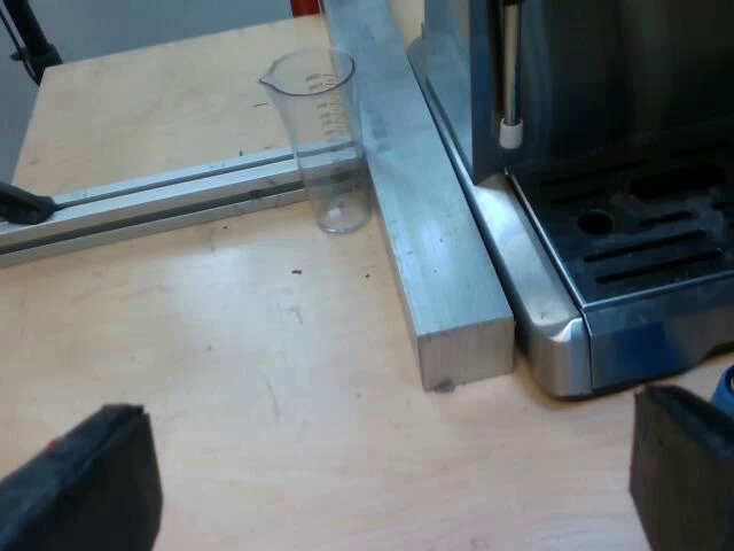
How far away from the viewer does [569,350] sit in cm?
34.3

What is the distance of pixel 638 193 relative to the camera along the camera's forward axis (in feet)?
1.292

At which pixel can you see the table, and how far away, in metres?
(229,344), 0.428 metres

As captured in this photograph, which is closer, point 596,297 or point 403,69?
point 596,297

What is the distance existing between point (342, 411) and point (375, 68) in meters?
0.272

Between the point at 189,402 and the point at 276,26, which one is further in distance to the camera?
the point at 276,26

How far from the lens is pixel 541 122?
0.399 meters

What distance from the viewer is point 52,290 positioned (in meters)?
0.481

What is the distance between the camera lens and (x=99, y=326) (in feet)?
1.484

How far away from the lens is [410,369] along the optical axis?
0.399m

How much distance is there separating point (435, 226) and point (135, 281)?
0.702 ft

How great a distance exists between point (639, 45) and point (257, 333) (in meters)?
0.272

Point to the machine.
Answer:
(619, 230)

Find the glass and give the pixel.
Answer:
(327, 138)

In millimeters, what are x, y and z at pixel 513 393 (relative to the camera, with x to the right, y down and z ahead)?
(75, 55, 381)

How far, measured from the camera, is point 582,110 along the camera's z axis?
1.307ft

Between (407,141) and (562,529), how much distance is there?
256 mm

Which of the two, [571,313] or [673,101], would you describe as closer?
[571,313]

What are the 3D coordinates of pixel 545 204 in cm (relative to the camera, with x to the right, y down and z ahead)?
(9.6, -5.0, 39.5)

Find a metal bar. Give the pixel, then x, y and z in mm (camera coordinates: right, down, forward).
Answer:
(430, 218), at (32, -44, 406)

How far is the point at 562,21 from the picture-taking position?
14.04 inches
